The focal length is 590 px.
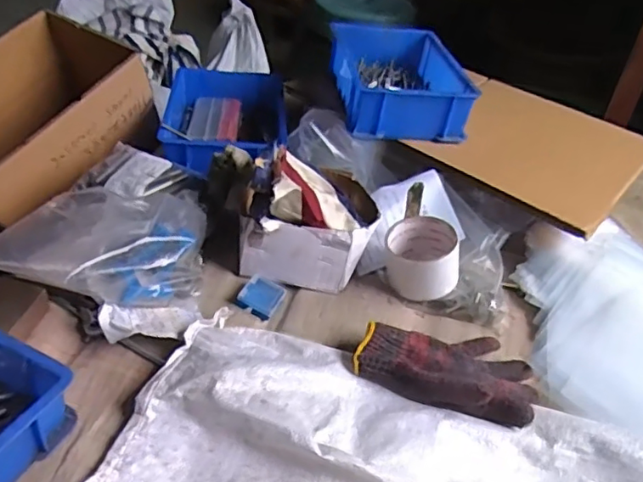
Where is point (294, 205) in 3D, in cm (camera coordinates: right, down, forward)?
(-2.9, -3.8, 63.7)

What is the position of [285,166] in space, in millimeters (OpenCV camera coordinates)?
(-40, -83, 654)

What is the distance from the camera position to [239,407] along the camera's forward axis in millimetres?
502

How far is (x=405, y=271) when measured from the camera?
680 mm

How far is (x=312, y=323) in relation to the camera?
0.641m

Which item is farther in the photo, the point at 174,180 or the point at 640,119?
the point at 640,119

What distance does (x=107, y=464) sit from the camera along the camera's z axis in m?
0.481

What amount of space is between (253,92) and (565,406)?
0.712 meters

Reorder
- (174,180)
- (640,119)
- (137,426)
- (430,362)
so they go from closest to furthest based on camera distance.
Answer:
1. (137,426)
2. (430,362)
3. (174,180)
4. (640,119)

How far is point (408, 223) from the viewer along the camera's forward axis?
0.706 metres

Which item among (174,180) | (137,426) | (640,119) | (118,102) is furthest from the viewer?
(640,119)

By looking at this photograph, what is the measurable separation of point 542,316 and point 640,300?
120 mm

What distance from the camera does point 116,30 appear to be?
1220mm

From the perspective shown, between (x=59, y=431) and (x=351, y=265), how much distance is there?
1.124ft

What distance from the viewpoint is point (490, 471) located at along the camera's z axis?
0.512m

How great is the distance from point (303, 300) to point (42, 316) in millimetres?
274

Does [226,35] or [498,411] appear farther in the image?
[226,35]

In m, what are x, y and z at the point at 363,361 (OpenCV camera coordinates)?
(0.041, 0.116, 0.569)

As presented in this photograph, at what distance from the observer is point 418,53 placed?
0.986 meters

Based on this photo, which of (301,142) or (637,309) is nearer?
(637,309)

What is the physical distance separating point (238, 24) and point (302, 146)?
67.3 centimetres

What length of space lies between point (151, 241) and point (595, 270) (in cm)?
51.5

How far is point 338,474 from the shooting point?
0.478m
